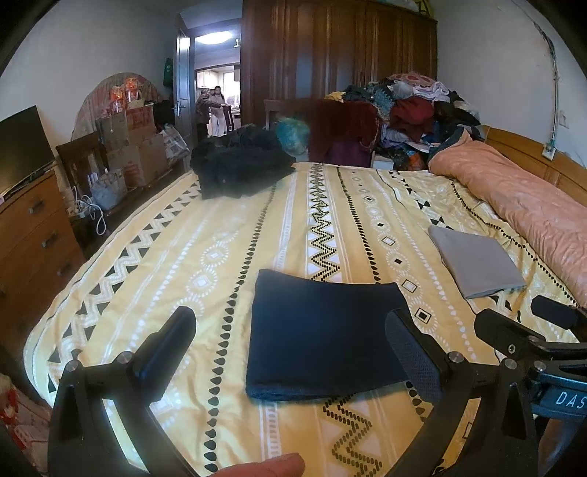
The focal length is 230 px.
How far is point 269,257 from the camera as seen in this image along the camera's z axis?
0.581 m

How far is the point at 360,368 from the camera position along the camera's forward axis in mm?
303

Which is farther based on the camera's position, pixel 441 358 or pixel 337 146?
pixel 337 146

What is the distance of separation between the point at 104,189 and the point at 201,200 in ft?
2.725

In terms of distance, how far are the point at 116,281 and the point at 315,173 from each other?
1.073m

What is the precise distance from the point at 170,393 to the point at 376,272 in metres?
0.525

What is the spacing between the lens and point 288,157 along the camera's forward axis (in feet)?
3.628

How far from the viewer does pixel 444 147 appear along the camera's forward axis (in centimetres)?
114.6

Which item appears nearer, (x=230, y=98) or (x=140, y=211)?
(x=140, y=211)

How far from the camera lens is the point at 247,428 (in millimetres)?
240

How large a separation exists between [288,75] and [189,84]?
4.588 feet

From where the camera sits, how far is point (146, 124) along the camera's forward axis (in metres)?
1.383

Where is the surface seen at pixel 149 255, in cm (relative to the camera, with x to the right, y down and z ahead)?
(-39.9, 2.7, 55.0)

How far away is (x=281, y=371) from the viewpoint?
300 millimetres

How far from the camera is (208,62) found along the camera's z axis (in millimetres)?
2955

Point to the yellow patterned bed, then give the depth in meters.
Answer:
(331, 206), 0.850 meters

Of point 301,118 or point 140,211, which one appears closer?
point 140,211

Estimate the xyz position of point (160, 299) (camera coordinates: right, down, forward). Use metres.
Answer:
(-0.286, 0.119, 0.431)
